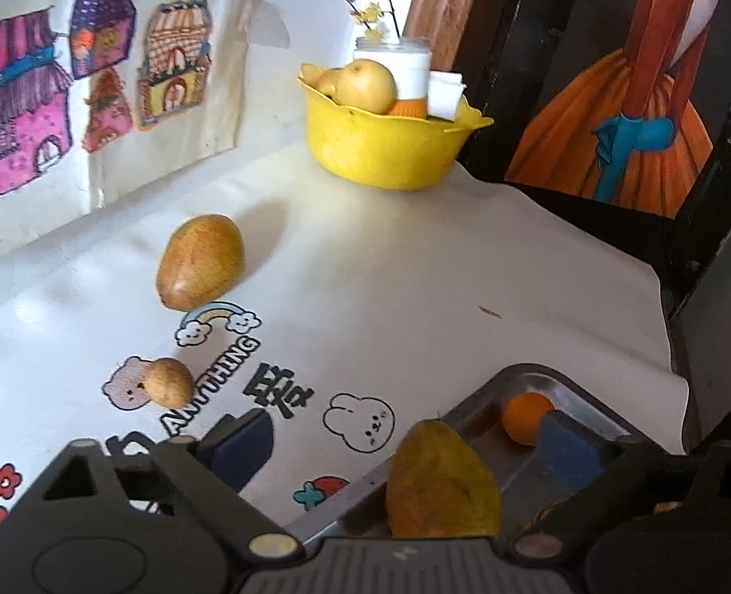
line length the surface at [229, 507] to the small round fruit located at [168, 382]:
16.5 cm
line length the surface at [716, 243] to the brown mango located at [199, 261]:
161.7 cm
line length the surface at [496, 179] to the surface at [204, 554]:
88.5 cm
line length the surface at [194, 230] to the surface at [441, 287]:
20.2 cm
